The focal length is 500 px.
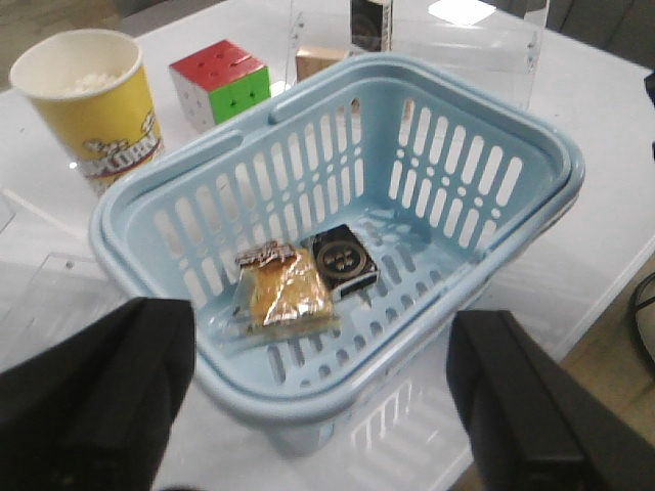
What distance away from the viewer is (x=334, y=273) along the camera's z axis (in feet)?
1.605

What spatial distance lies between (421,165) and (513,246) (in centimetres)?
19.8

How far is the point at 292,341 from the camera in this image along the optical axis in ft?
1.553

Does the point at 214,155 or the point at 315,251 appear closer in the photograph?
the point at 214,155

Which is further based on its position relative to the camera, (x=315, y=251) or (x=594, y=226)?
(x=594, y=226)

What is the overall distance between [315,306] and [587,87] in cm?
55.2

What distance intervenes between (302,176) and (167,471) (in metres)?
0.275

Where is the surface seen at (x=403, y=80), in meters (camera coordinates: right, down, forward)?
(0.069, -0.131, 0.460)

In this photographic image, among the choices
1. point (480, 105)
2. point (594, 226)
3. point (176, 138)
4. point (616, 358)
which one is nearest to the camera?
point (480, 105)

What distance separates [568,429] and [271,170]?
0.384m

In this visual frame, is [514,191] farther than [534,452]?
Yes

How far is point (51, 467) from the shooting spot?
0.072 metres

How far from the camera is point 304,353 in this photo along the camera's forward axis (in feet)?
1.524

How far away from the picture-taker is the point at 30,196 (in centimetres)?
61.5

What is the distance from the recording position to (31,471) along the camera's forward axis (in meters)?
0.068

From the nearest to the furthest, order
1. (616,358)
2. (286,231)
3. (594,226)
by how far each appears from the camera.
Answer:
(286,231)
(594,226)
(616,358)

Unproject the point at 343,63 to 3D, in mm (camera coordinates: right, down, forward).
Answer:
(13, -143, 453)

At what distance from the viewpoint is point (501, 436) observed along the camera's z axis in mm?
79

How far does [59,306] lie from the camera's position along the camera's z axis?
512mm

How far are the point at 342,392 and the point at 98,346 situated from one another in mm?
187

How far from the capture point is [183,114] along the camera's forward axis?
711 mm

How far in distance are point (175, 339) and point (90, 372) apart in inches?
0.72

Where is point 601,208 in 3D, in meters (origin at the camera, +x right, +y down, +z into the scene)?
(0.314, -0.017, 0.583)
